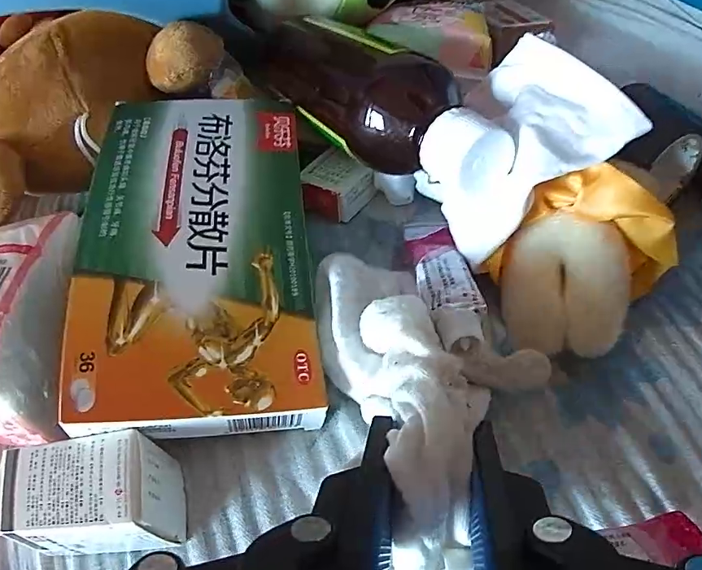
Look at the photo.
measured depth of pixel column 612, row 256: 0.15 metres
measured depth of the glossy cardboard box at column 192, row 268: 0.16 metres
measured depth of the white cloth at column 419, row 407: 0.12 metres
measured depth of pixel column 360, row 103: 0.18 metres
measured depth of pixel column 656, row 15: 0.34 metres
